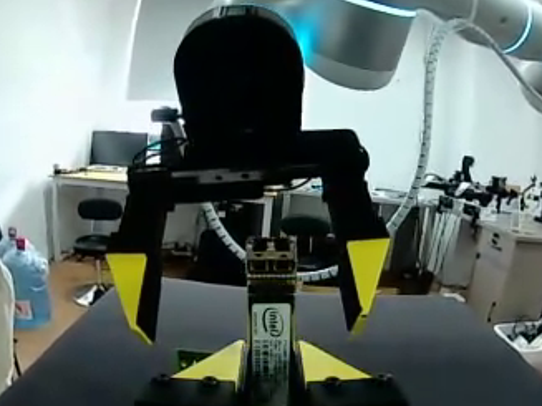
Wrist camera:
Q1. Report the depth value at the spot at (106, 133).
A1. Around 295cm.

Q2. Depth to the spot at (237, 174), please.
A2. Around 19cm.

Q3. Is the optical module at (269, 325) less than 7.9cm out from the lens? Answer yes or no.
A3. No.

